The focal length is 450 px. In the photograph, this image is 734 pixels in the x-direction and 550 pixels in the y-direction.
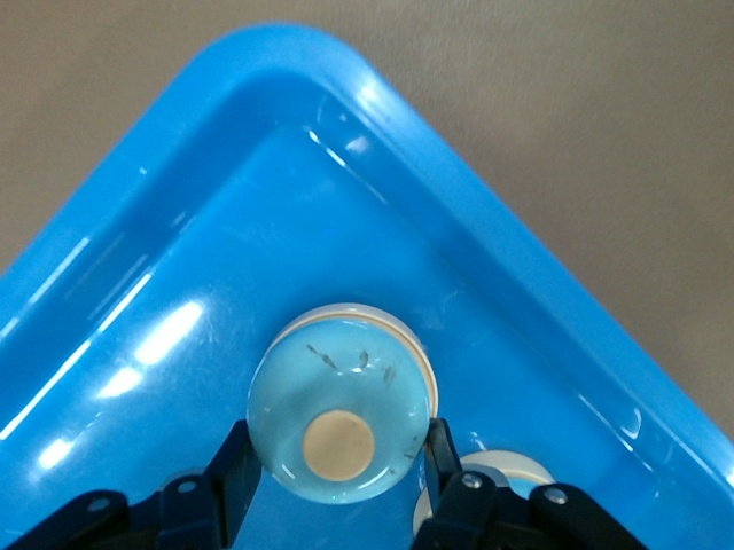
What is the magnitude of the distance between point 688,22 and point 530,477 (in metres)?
0.176

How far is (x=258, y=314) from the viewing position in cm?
16.7

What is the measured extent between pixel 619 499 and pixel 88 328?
22.2 centimetres

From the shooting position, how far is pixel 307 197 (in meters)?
0.160

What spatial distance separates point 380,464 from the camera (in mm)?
128

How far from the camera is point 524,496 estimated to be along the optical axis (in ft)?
0.526

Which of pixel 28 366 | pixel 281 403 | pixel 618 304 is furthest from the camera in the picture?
pixel 618 304

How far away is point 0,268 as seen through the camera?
160 millimetres

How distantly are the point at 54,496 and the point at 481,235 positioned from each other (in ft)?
0.629

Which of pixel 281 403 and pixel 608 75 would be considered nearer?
pixel 281 403

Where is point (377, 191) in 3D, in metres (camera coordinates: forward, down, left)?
(0.161, -0.031, -0.003)

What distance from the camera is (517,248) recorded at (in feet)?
0.457

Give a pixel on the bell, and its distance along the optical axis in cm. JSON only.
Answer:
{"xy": [342, 419], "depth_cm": 12.3}

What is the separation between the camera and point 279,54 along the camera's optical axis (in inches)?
4.91

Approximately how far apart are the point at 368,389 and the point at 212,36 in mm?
131

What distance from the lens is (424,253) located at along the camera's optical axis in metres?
0.166

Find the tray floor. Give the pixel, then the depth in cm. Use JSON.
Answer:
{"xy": [171, 229], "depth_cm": 15.3}

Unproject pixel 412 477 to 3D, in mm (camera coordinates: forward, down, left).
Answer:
(181, 82, -18)

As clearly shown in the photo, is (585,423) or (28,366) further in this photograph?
(585,423)
